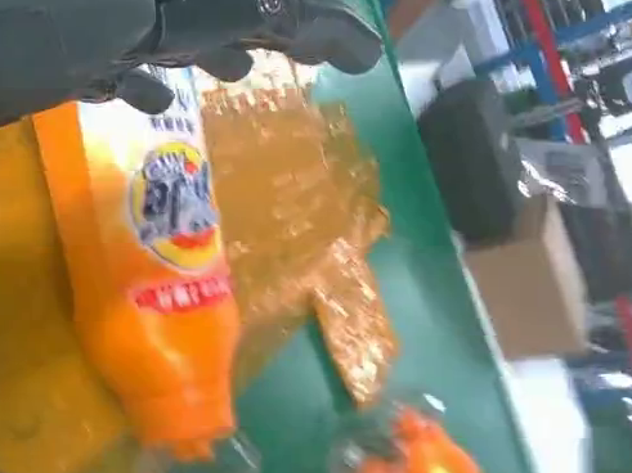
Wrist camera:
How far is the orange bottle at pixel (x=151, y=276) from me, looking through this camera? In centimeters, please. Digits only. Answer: 24
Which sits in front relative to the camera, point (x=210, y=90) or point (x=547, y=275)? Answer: point (x=210, y=90)
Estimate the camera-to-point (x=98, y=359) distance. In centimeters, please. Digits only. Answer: 25
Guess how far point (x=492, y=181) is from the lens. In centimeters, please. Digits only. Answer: 86
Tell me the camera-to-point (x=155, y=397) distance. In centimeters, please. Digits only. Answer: 25
